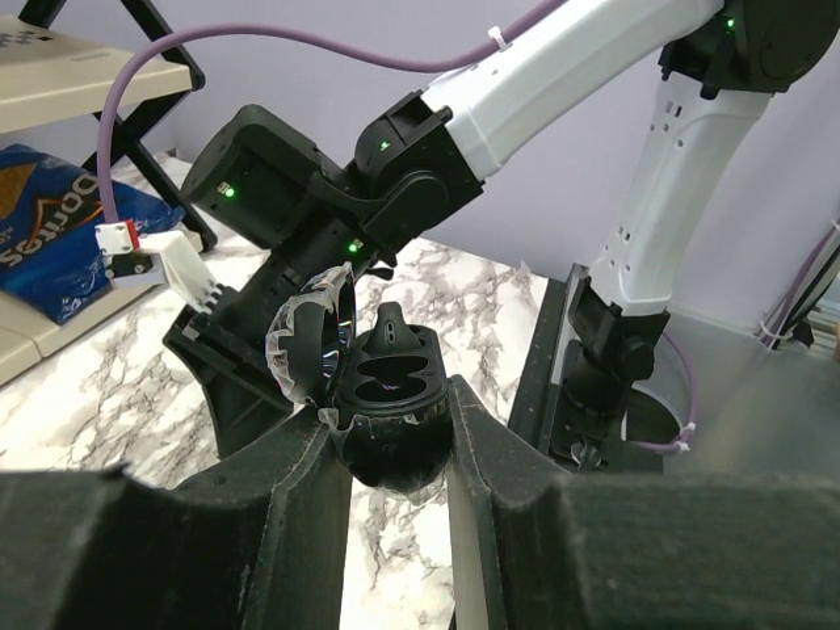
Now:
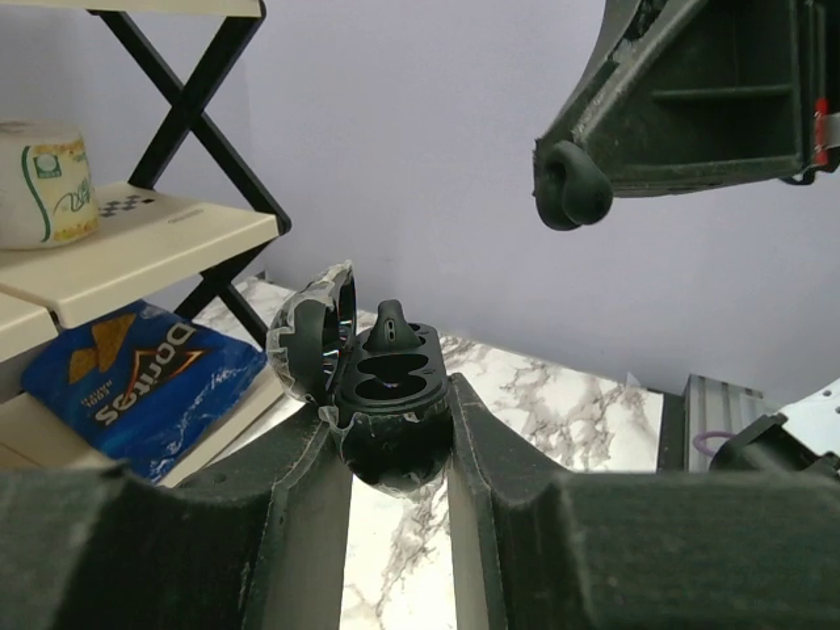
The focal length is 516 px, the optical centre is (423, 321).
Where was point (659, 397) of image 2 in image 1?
[545, 280]
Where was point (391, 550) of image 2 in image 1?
on the gripper
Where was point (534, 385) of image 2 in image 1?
[437, 264]
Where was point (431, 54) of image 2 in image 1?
out of view
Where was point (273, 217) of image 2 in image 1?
[186, 68]
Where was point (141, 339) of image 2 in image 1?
[43, 188]
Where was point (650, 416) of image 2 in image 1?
[535, 294]
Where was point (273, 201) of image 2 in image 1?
[187, 53]
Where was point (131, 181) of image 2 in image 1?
[22, 17]
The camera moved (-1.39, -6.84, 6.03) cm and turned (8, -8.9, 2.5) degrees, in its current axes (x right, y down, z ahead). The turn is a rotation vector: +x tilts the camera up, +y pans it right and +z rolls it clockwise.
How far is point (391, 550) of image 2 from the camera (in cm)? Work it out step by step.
In image 1: it moves with the camera, so can't triangulate
Depth by eye ≈ 5.0 cm
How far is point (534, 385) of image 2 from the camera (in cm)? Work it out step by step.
In image 1: (437, 264)
Lens distortion: small
Corrected for the turn = (437, 264) rotated by (-8, 8.9, -2.5) degrees = (517, 334)
Parallax in y = 334 - 385 = -51 px
Pixels from centre = 334 - 321 = 13 px
Depth = (focal length · move down - pixels from centre · move ahead) / parallax = (516 · (-6.84) - 13 · 6.03) / (-51) = (-3529.44 - 78.39) / (-51) = -3607.83 / (-51) = 70.7 cm
